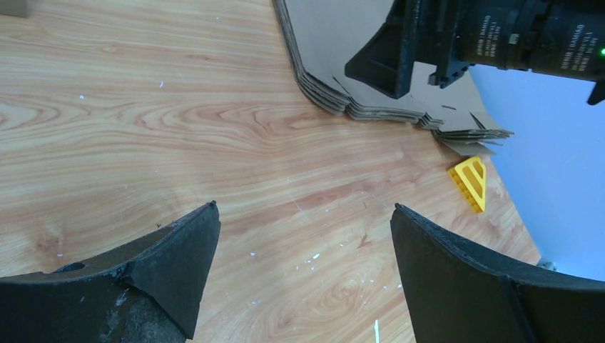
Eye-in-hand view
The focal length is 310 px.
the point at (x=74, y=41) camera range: 24.7 centimetres.
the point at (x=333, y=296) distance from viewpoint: 30.3 centimetres.
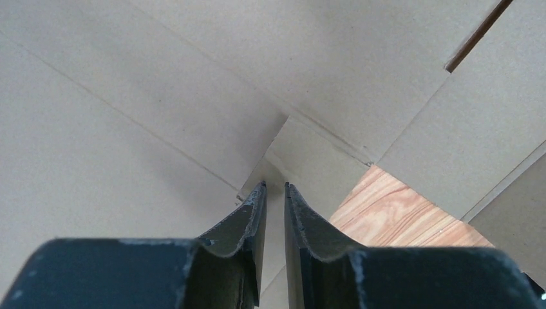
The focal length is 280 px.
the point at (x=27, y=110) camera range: 18.1 centimetres.
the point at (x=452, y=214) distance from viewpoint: 16.1 centimetres.
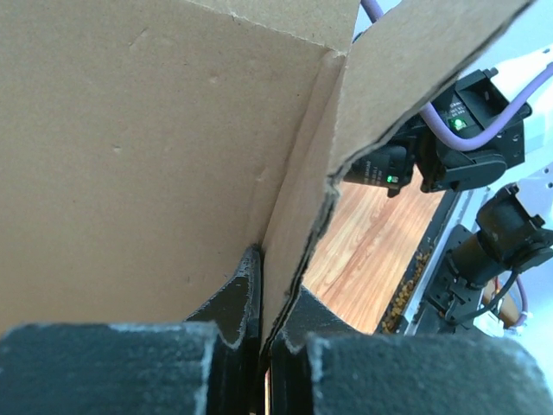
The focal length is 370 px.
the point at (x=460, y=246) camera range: 53.8 centimetres.
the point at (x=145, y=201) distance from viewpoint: 14.9 centimetres.
